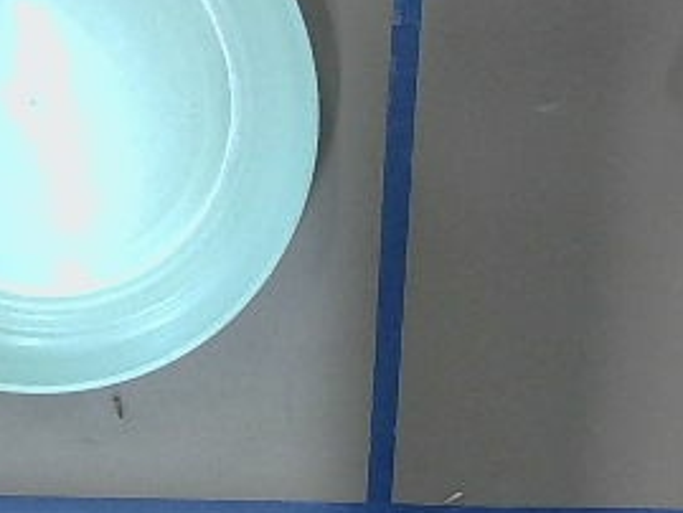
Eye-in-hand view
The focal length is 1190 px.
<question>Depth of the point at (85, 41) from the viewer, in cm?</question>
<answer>40.1</answer>
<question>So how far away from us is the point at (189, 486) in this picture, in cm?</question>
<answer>46.2</answer>
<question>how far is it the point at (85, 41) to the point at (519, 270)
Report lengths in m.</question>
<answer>0.173</answer>
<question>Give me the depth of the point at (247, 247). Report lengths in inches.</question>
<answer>16.2</answer>
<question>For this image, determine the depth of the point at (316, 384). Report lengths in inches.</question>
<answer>17.7</answer>
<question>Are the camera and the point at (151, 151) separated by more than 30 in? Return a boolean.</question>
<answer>False</answer>
